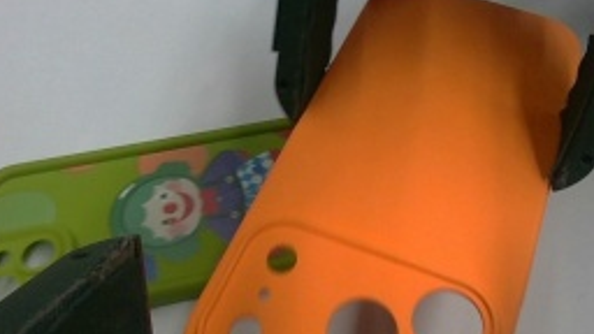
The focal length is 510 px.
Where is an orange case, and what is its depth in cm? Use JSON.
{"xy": [393, 219], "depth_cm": 13.5}
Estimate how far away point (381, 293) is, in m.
0.125
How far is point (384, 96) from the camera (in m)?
0.156
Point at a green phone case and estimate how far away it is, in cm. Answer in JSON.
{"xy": [168, 191], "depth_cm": 21.2}
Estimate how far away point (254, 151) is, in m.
0.224
